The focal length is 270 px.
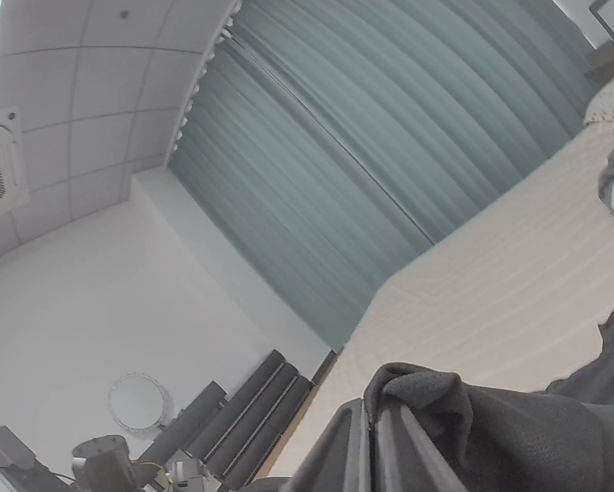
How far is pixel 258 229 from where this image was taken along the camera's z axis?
8.870ft

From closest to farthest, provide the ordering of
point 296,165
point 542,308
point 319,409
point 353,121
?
point 542,308, point 319,409, point 353,121, point 296,165

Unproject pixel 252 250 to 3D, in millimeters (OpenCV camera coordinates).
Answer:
(-573, 45, 2871)

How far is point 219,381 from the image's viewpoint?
7.921 feet

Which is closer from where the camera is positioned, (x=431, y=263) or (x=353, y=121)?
(x=431, y=263)

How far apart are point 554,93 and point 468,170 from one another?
0.75 m

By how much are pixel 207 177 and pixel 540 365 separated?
303.1cm

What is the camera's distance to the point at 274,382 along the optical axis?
7.725 ft

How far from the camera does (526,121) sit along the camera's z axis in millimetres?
1209

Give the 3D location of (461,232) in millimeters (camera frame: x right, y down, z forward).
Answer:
(833, -83, 1310)

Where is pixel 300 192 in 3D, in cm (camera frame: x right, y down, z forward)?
(-6.0, -45.1, 228.1)

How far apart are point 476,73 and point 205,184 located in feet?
8.72

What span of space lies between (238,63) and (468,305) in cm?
250.3

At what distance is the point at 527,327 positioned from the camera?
1.346 ft

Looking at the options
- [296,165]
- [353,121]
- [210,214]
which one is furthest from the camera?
[210,214]

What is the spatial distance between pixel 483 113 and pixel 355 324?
2.09 meters

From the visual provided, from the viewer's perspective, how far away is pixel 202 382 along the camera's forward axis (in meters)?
2.33

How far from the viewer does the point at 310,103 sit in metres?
1.93

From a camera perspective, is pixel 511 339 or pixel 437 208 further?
pixel 437 208

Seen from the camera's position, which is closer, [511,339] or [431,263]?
[511,339]

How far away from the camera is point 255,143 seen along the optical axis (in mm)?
2330

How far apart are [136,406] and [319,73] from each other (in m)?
3.02

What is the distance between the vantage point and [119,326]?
228.0 cm
